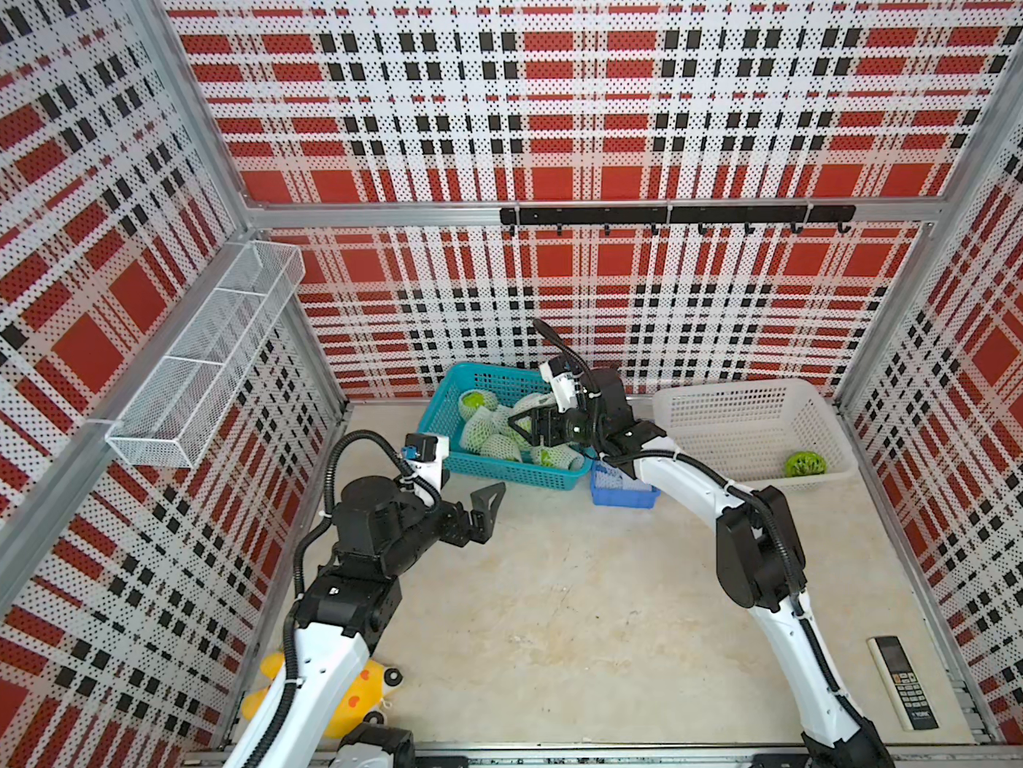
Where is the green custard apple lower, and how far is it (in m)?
(799, 463), 1.031 m
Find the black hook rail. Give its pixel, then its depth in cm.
(518, 215), 89.6 cm
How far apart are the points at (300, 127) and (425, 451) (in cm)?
58.9
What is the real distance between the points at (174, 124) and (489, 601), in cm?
86.7
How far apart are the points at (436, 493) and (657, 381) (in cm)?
76.8
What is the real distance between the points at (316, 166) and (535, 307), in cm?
44.4
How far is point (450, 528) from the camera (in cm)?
66.8
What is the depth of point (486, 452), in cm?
105.3
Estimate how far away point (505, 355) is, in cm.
119.7
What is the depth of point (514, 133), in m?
0.829
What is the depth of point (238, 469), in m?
0.919
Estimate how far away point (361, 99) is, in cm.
79.5
